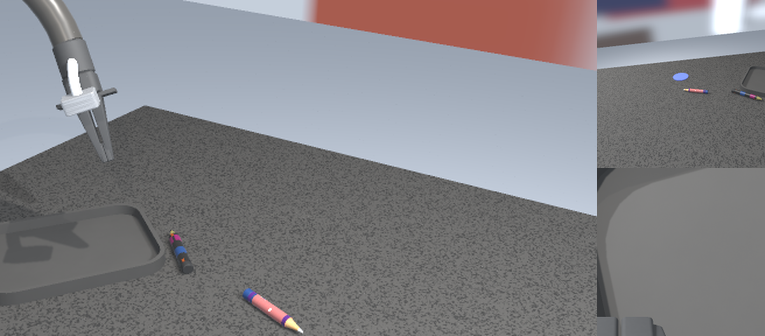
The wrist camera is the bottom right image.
Q: 13 in: is the spot at pixel (x=701, y=172) farther than that from the camera?
A: No
Q: is the spot at pixel (x=628, y=213) closer than 24 in to the camera
A: Yes
Q: Camera-to-spot at pixel (x=693, y=234) range? Reply in plain English.
A: About 9.8 in from the camera.
Q: What's the range from the camera to the spot at pixel (x=758, y=179)? Reply in plain English.
A: Maybe 9.5 in.
Q: How far does the spot at pixel (x=722, y=321) sit from the spot at pixel (x=693, y=234)? Reply in plain English.
A: Roughly 2.0 in in a straight line.
Q: Taking depth into account, what's the distance between the spot at pixel (x=701, y=172) and the spot at pixel (x=758, y=179)? Reply in plain English.
A: It comes to 1.2 in.
Q: Estimate how far from the lens the spot at pixel (x=722, y=321) is. Reply in plain English.
A: Maybe 9.7 in.
